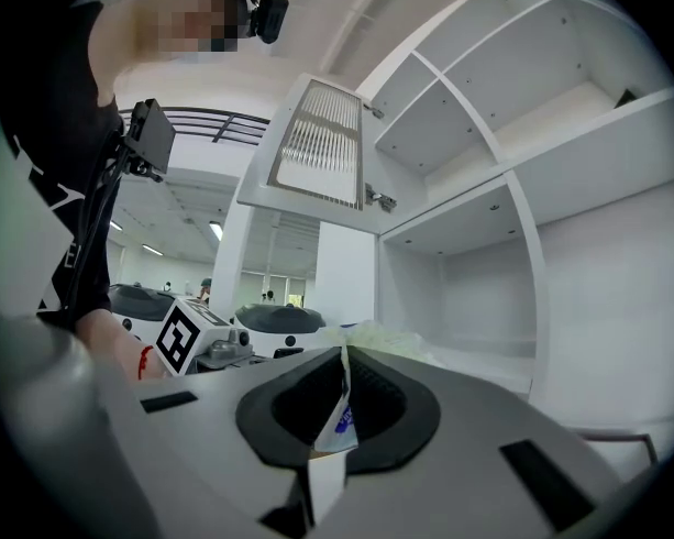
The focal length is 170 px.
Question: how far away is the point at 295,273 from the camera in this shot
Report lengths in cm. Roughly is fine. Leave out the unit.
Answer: 524

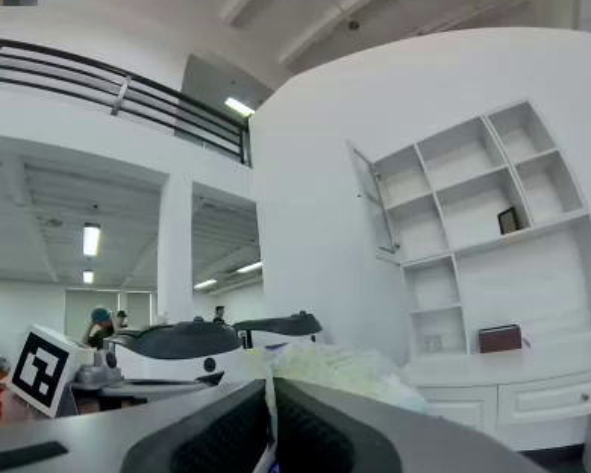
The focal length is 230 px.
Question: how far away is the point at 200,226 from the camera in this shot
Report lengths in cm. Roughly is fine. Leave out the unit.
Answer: 324

